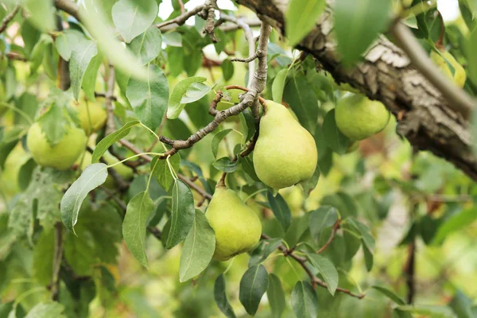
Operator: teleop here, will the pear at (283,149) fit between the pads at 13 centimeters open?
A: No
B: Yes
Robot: B: Yes
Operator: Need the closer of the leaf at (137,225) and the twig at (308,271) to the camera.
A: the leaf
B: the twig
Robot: A: the leaf
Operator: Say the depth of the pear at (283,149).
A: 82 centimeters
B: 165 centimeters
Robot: A: 82 centimeters
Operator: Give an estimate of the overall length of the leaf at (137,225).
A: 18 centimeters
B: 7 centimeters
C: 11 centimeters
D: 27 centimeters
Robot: B: 7 centimeters
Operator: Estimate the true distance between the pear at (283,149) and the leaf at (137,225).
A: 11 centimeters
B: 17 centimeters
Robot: B: 17 centimeters
